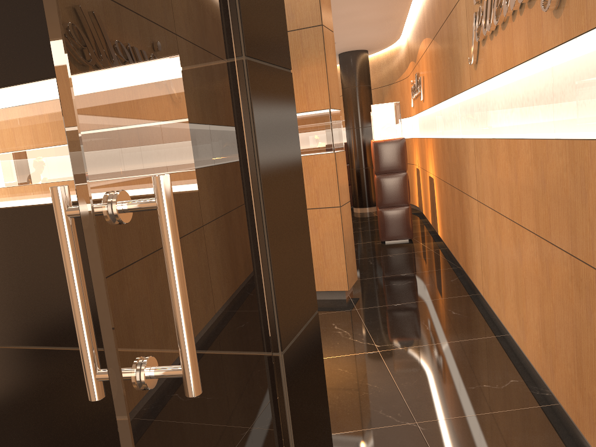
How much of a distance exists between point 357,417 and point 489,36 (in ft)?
8.39

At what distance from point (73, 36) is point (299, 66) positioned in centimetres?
435

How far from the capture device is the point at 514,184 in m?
3.14

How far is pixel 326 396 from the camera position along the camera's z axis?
1.98 metres

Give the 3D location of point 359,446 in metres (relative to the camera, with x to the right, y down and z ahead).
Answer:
(0.32, 1.14, 2.65)

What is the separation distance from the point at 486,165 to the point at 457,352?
139 cm

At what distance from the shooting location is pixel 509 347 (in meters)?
3.61

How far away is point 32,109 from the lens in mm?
1706

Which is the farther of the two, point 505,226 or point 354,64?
point 354,64

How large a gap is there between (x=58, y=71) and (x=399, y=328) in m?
3.88

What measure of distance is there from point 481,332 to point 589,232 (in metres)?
2.01

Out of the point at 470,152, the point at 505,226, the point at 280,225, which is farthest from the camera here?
the point at 470,152

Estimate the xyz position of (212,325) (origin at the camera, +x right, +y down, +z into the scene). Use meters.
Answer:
(-0.17, 0.21, 1.05)

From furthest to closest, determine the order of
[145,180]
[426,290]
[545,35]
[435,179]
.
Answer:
[435,179] → [426,290] → [545,35] → [145,180]

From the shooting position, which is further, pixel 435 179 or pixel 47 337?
pixel 435 179

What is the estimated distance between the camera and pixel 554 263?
2.54 meters

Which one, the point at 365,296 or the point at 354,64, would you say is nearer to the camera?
the point at 365,296

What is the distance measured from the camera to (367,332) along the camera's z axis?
4191 mm

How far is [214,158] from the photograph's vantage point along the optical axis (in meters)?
1.16

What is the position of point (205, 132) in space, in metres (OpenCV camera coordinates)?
(-0.20, -0.20, 1.11)

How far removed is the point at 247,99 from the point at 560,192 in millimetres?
1649

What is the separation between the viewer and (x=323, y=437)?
1.91 m

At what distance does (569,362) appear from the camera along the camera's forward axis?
2.46 metres
